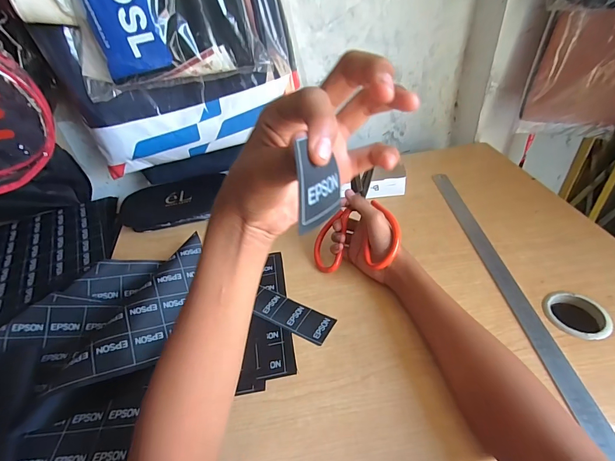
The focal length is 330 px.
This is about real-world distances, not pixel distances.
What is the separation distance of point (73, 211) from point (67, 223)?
36 mm

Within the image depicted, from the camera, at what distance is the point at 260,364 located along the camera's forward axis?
1.281 ft

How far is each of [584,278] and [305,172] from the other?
47.1 cm

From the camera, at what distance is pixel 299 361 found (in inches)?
15.30

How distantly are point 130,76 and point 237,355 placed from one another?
43.8cm

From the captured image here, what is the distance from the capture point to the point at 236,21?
47.3cm

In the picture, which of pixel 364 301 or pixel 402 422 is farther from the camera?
pixel 364 301

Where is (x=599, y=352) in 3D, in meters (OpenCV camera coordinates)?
(0.319, 0.134, 0.355)

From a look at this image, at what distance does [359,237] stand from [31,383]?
1.473 feet

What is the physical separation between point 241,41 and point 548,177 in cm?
86.6

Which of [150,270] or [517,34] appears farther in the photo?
[517,34]

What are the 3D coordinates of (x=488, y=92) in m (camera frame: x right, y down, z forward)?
(0.389, -0.296, 0.704)

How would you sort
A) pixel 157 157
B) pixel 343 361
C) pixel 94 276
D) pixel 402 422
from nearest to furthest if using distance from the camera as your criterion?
pixel 402 422, pixel 343 361, pixel 94 276, pixel 157 157

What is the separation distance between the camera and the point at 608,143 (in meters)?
0.79

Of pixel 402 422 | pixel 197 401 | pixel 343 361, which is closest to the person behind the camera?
pixel 197 401

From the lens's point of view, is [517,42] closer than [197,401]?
No

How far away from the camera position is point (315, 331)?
417 mm

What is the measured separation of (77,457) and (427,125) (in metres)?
0.86

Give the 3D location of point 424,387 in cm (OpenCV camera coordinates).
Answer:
(12.3, 16.6, 34.5)

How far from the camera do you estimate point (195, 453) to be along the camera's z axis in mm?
247

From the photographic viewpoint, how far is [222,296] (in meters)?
0.25

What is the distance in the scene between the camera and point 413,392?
1.131ft

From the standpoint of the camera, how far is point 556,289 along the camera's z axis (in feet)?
1.40
